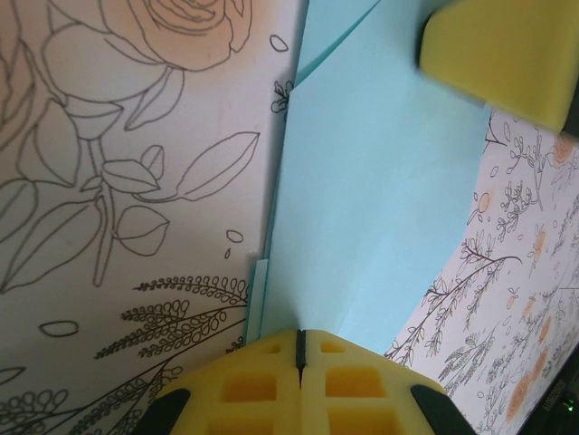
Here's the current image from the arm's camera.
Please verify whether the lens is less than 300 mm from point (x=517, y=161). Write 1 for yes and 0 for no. 1
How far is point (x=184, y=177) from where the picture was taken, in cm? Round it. 7 cm.
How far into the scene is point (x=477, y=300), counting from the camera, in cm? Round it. 17 cm.
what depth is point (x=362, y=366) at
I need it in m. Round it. 0.07 m.
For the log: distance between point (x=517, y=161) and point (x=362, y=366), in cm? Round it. 14 cm.
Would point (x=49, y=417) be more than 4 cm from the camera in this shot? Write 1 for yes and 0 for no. 1
